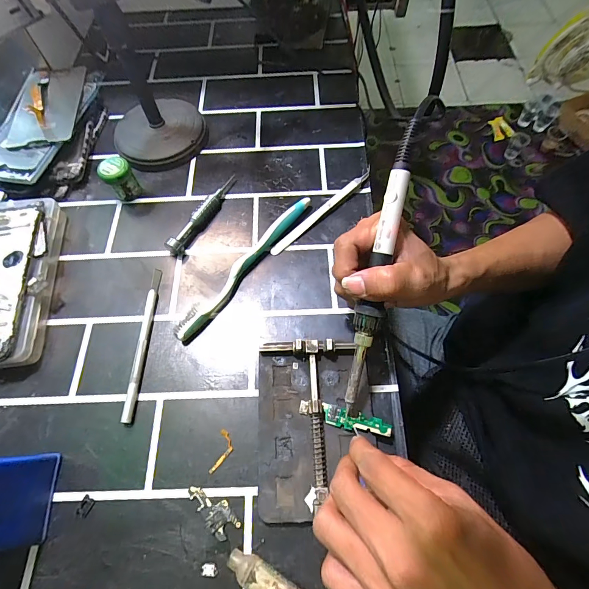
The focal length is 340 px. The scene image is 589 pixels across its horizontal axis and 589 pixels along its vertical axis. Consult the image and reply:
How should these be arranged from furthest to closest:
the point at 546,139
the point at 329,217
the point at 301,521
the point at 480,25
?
the point at 480,25 → the point at 546,139 → the point at 329,217 → the point at 301,521

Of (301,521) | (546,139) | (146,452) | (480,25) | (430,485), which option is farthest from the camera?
(480,25)

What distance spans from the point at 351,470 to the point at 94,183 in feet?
1.297

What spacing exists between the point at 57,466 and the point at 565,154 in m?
1.860

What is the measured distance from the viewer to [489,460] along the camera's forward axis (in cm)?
36.1

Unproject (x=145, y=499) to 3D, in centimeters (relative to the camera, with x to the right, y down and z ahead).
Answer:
(-11.0, 15.1, 25.3)

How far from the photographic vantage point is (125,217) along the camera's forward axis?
0.374 meters

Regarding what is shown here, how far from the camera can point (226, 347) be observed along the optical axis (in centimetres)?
30.1

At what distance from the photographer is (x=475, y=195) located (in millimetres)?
1362

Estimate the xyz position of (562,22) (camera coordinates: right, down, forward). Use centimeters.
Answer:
(152.9, -155.3, 196.0)

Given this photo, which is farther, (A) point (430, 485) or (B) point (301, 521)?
(B) point (301, 521)

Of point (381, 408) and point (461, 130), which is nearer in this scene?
point (381, 408)

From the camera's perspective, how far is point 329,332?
1.005ft

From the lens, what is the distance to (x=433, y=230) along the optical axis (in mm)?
1289

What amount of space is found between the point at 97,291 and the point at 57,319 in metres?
0.042

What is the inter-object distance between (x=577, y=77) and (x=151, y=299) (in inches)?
89.36

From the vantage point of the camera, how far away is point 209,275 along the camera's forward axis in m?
0.333

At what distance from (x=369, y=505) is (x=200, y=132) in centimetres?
40.4

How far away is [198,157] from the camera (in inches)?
15.94

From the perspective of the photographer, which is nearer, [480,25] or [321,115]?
[321,115]

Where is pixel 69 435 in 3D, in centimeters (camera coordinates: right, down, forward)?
(-18.0, 11.3, 27.5)

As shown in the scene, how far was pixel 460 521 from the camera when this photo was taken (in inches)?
6.45

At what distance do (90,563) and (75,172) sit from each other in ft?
1.190
